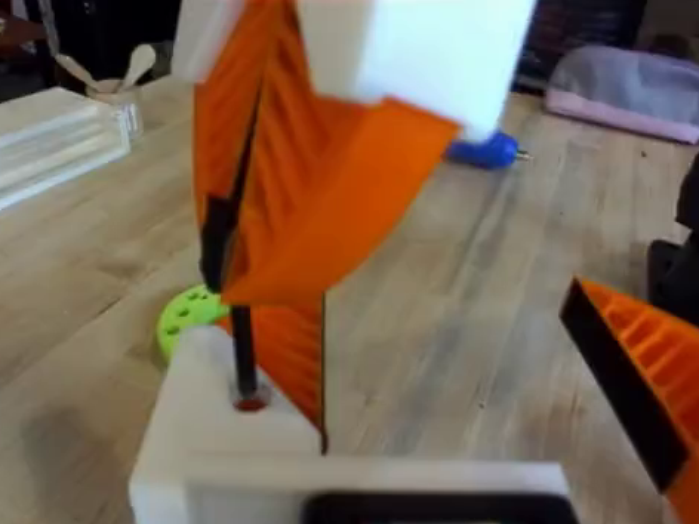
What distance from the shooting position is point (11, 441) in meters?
0.31

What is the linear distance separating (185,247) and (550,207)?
395 mm

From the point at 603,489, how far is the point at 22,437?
0.35 m

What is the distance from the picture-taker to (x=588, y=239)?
0.57 meters

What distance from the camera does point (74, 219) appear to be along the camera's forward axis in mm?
508

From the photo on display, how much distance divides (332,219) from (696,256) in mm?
434

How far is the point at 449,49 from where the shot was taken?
8.3cm

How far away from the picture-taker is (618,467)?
0.34 m

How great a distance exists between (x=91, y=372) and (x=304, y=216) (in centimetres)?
32.5

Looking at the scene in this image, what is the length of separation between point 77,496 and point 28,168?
384mm

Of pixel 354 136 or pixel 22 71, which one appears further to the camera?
pixel 22 71

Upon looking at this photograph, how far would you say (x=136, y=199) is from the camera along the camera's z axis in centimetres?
55.1

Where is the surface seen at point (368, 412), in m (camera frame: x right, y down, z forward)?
(0.012, 0.100, 0.357)

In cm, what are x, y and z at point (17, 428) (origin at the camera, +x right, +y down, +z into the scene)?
(-20.4, 10.2, 31.9)

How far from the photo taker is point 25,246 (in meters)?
0.47

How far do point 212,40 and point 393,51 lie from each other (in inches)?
2.35

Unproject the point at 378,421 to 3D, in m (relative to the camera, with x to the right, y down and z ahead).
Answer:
(0.019, 0.104, 0.352)

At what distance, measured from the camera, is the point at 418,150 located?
0.297ft

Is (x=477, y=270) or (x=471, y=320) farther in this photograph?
(x=477, y=270)

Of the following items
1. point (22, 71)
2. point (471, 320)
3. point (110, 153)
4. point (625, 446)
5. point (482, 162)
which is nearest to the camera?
point (625, 446)

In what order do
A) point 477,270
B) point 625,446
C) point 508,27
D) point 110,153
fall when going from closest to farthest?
1. point 508,27
2. point 625,446
3. point 477,270
4. point 110,153

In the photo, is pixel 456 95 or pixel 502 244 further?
pixel 502 244

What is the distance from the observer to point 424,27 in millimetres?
81
